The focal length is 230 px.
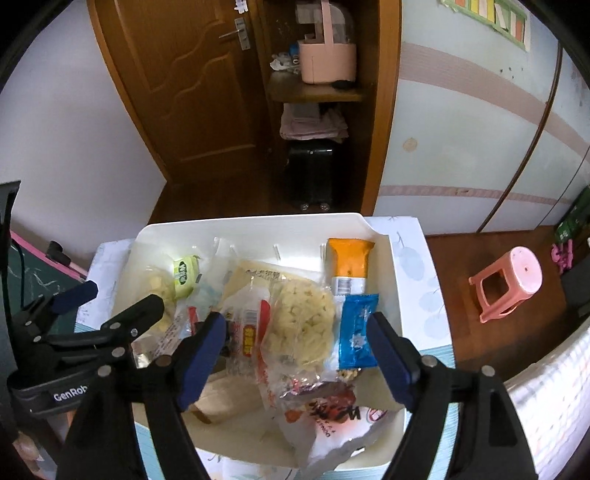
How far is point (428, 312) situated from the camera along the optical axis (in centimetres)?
25.2

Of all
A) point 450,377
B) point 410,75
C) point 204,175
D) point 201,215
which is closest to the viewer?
point 450,377

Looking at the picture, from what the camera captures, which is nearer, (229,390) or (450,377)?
(450,377)

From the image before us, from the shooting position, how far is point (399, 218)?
0.332m

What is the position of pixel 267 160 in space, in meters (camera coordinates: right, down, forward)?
(-0.181, -0.602, 1.367)

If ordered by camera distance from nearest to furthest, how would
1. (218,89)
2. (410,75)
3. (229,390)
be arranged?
(229,390) → (410,75) → (218,89)

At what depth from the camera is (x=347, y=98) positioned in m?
0.531

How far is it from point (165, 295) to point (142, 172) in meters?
1.334

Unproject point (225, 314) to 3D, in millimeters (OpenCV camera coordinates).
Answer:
(-73, 63, 220)

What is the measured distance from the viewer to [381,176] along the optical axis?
723mm

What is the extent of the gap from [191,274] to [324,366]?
0.216 meters

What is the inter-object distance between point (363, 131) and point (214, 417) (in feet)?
2.630

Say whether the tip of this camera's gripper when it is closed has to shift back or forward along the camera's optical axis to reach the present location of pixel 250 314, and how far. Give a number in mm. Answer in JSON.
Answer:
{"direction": "forward", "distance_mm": 91}

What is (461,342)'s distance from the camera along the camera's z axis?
771mm

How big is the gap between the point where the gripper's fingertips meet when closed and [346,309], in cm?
10.3

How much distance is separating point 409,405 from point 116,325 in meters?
0.142

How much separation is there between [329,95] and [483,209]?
0.961 metres

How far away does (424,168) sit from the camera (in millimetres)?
684

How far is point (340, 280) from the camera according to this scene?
247mm

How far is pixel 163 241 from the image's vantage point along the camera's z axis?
0.917 ft

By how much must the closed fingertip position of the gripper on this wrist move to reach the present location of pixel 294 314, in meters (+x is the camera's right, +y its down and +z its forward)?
(-0.002, 0.020, 0.076)

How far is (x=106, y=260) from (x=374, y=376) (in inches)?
20.48

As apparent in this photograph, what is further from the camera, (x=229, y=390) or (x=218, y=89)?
(x=218, y=89)

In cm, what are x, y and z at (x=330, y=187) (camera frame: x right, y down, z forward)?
(17.1, -32.2, 105.2)

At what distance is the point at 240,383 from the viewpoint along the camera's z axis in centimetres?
19.5

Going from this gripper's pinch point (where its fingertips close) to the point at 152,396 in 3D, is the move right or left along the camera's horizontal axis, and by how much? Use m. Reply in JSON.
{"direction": "left", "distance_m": 0.049}

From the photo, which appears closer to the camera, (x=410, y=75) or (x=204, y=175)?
(x=410, y=75)
